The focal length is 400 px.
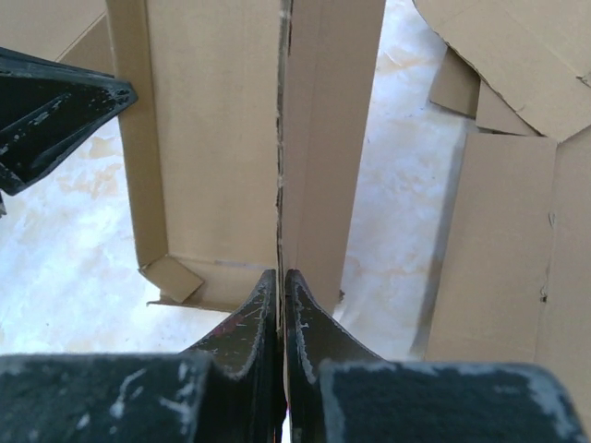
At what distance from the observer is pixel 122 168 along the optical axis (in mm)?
404

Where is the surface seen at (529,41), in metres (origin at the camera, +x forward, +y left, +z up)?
(0.321, -0.189, 0.145)

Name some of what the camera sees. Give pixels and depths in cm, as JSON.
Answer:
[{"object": "box floor", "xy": [216, 138], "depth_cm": 25.6}]

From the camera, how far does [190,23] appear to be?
0.23m

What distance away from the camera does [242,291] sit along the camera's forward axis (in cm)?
29.3

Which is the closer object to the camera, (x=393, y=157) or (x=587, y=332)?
(x=587, y=332)

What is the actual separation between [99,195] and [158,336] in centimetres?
16.4

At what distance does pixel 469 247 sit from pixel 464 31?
19.0 cm

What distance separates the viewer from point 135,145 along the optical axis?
9.91 inches

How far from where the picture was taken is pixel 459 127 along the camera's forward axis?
1.128ft

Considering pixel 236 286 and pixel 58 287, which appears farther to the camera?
pixel 58 287

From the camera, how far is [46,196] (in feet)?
1.35

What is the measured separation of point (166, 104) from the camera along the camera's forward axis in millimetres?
249

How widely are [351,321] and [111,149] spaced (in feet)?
1.00

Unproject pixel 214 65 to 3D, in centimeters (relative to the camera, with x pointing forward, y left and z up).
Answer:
(23.5, 4.8, 9.2)

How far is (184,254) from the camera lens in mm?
300

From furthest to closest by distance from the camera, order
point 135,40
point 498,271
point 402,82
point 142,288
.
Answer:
point 402,82, point 142,288, point 498,271, point 135,40

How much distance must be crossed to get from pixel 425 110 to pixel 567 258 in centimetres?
17.1
